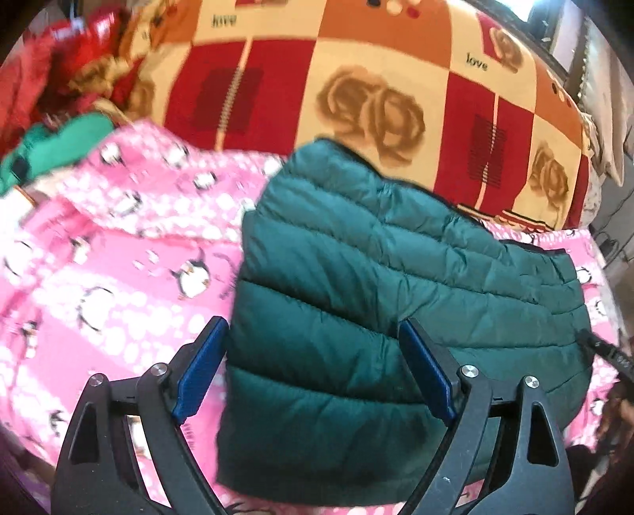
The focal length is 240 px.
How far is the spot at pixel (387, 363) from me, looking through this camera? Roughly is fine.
11 centimetres.
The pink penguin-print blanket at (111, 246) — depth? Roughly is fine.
22 centimetres.
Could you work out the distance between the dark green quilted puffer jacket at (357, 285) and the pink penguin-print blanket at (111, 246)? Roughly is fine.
28 centimetres.
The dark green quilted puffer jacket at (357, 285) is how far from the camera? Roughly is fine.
13 centimetres.
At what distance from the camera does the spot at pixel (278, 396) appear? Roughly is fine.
9 centimetres.
